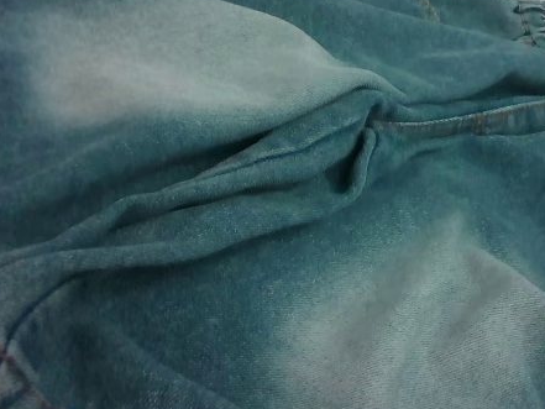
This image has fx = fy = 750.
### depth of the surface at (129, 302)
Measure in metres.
It's about 0.237 m away.

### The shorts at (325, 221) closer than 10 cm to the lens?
No.

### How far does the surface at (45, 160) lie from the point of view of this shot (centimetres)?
26.1 cm or so.

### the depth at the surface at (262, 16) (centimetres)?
It's about 35.7 cm away.

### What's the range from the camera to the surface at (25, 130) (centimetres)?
Roughly 26.7 cm from the viewpoint.

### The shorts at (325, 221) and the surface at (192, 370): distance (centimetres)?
It's about 9.5 cm.

